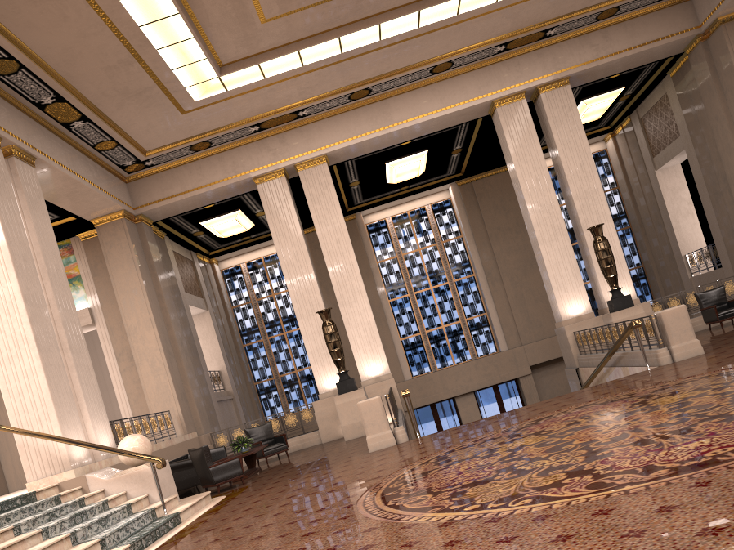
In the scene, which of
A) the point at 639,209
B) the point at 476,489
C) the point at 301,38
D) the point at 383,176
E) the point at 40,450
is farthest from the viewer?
the point at 639,209

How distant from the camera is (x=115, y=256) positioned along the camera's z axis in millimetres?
16301

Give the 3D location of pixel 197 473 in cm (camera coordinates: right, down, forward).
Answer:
(-285, 333, 1176)

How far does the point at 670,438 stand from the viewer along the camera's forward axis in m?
5.55

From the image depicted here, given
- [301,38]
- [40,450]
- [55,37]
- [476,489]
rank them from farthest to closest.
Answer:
[301,38] → [55,37] → [40,450] → [476,489]

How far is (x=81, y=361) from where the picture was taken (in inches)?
456

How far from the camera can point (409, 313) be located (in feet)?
78.5

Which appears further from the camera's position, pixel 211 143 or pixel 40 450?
pixel 211 143

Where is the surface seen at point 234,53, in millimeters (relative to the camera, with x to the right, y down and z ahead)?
(-2392, -3969, 13541)

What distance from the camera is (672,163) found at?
2122 cm

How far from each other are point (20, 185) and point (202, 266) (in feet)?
36.1

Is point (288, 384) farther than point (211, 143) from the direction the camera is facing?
Yes

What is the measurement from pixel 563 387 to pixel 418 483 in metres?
17.3

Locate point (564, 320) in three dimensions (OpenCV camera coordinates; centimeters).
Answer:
(446, 104, 1637)

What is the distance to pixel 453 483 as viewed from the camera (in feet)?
20.8

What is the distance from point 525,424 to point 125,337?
10965 mm

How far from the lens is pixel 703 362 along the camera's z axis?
9.90 meters

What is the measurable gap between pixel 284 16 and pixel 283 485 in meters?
7.90

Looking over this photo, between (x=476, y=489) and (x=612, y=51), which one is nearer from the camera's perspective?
(x=476, y=489)

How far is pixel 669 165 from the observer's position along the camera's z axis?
21.3 metres

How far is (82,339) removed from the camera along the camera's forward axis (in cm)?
1190

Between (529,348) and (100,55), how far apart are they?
1534cm

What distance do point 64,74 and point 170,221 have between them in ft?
23.1
